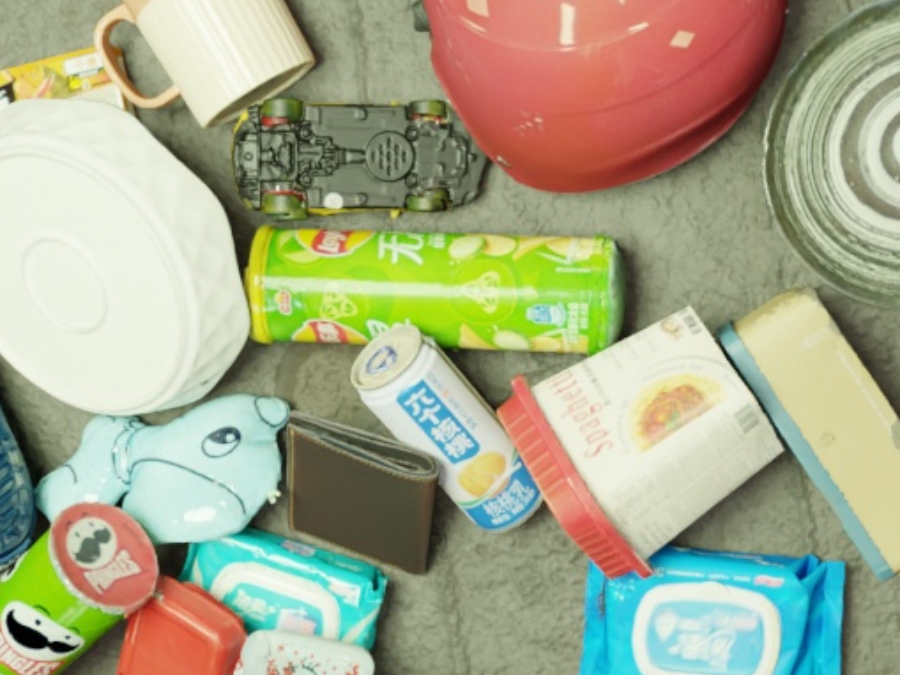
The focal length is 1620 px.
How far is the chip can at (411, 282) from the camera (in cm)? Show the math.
Edges: (244, 285), (623, 297)
True span across the view ≈ 22.5 cm
Span in pixels = √((623 − 244)² + (297 − 285)²) = 379 px
Depth = focal length × true span / span in pixels = 1620 × 22.5 / 379 = 96.2 cm
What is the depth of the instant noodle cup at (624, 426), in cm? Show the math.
Edges: (516, 378), (648, 575)
True span across the view ≈ 13.4 cm
Span in pixels = √((648 − 516)² + (575 − 378)²) = 237 px
Depth = focal length × true span / span in pixels = 1620 × 13.4 / 237 = 91.6 cm
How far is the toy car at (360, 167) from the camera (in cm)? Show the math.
Edges: (232, 159), (487, 159)
True span across the view ≈ 15.2 cm
Span in pixels = 487 − 232 = 255 px
Depth = focal length × true span / span in pixels = 1620 × 15.2 / 255 = 96.6 cm
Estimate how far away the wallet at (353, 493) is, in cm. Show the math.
Edges: (286, 471), (435, 512)
True span across the view ≈ 9.3 cm
Span in pixels = √((435 − 286)² + (512 − 471)²) = 155 px
Depth = focal length × true span / span in pixels = 1620 × 9.3 / 155 = 97.2 cm
